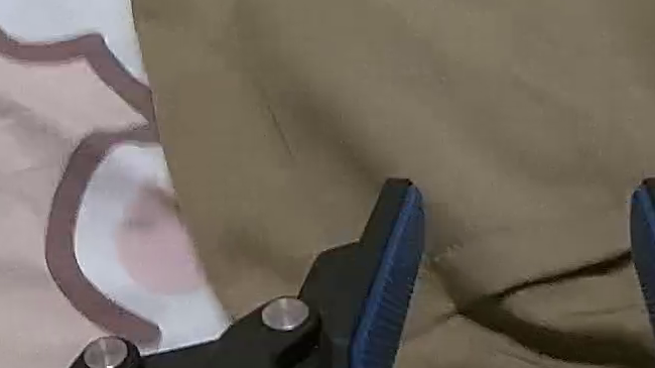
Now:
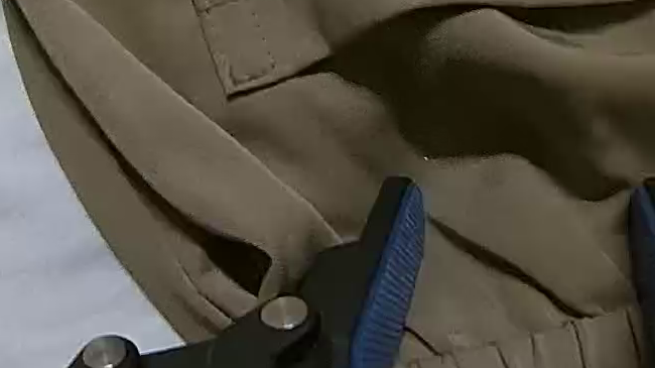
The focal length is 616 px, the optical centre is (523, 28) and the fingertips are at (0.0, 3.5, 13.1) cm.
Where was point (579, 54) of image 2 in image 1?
[614, 295]
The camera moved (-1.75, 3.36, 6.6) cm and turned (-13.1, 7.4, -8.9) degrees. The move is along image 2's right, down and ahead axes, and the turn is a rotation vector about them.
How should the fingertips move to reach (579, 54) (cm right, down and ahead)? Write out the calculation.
In image 1: (614, 295)
Lens distortion: too large to triangulate
Estimated depth ≈ 12.3 cm
Right of the camera = (x − centre x) × depth / focal length = (579 − 523) × 12.3 / 616 = 1.1 cm
Down from the camera = (y − centre y) × depth / focal length = (54 − 28) × 12.3 / 616 = 0.5 cm
Offset = (right, down, depth) − fingertips = (1.1, 0.5, 12.3) − (0.0, 3.5, 13.1) = (1.1, -3.0, -0.8) cm
Between the fingers? no
